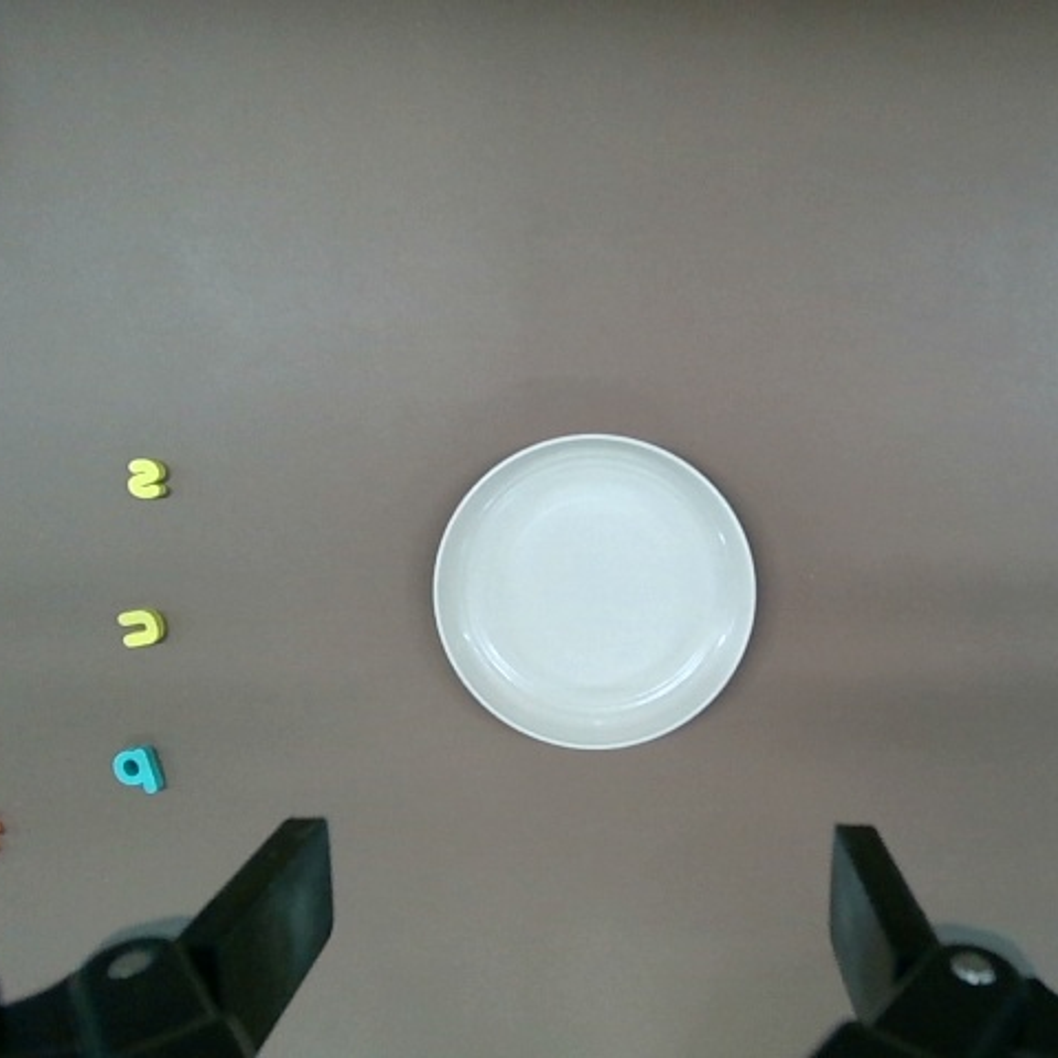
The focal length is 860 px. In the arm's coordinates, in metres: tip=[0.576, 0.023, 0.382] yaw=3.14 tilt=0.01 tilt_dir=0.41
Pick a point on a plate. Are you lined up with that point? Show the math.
Plate: pixel (591, 574)
Going straight down, the gripper lands at: (629, 554)
Offset right in the picture ~ -0.024 m
Offset up in the picture ~ -0.013 m
Picture right, in the arm's axes = (cos(yaw), sin(yaw)) = (cos(3.14), sin(3.14)) = (-1.000, 0.002)
Picture up, in the arm's axes = (-sin(yaw), cos(yaw)) = (-0.002, -1.000)
Move = offset right * picture right + offset up * picture up = -0.024 * (-1.000, 0.002) + (-0.013) * (-0.002, -1.000) = (0.024, 0.013) m
New position = tip + move = (0.576, 0.023) + (0.024, 0.013) = (0.600, 0.036) m
Length of the move = sqrt(0.024**2 + 0.013**2) = 0.027 m
Lined up (within 0.02 m)? 0.027 >= 0.02, so no
